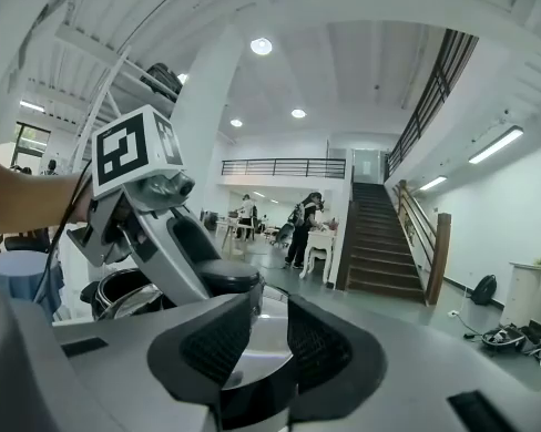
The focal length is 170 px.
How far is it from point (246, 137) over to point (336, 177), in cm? They're about 458.8 centimetres apart.
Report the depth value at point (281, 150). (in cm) It's about 706.6 centimetres away.
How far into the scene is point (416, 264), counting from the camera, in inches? 90.9 inches, roughly.
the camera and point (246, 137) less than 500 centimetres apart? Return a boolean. False
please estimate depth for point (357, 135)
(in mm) The depth is 6069 millimetres.
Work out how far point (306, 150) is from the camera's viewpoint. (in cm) Approximately 676.9 centimetres.
